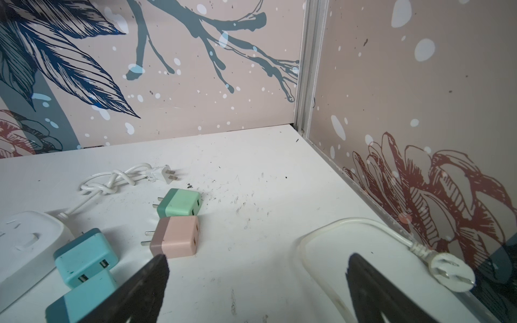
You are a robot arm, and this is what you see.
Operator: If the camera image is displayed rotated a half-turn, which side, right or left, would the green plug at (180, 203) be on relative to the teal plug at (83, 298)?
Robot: left
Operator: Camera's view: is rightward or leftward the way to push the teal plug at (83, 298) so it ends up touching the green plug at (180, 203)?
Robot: rightward
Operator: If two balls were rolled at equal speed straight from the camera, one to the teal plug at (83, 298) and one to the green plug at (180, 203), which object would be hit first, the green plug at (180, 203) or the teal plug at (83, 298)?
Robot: the teal plug
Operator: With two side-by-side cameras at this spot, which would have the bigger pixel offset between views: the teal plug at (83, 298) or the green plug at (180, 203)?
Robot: the teal plug
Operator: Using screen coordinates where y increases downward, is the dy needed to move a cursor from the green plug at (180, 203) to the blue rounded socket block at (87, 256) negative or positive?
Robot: positive
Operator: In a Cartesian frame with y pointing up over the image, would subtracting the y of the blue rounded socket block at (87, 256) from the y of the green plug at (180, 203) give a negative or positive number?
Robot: positive
